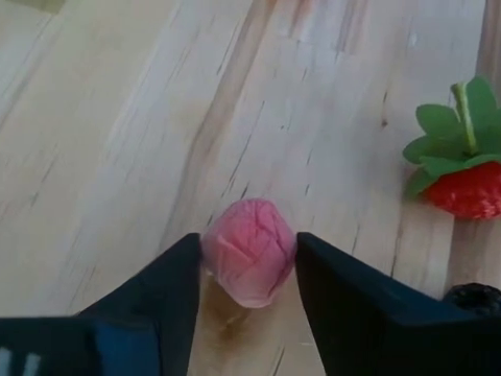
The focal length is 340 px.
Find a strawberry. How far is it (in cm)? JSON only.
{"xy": [484, 188], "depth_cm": 10.1}
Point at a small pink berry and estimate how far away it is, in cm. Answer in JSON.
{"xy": [247, 251], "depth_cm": 9.5}
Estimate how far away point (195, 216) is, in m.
0.12
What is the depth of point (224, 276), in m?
0.10
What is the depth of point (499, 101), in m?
0.13
